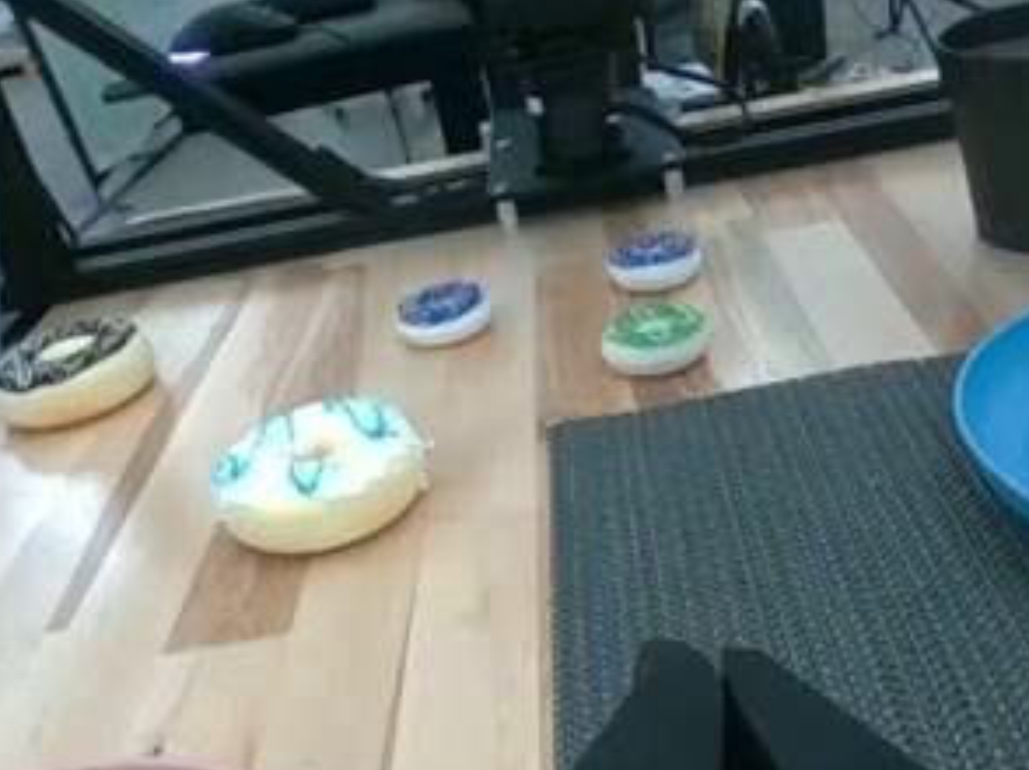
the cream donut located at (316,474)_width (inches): 3.1
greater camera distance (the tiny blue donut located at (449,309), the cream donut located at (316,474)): tiny blue donut
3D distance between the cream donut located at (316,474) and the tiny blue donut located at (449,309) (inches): 7.3
